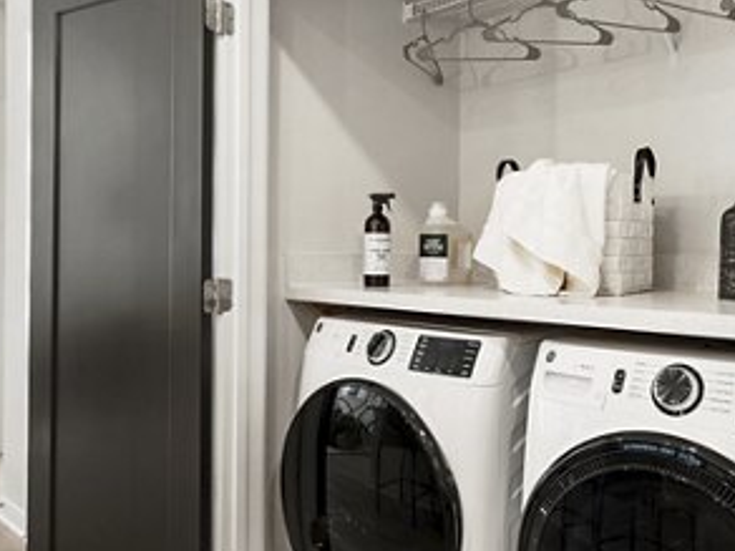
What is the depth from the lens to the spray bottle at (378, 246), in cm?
195.5
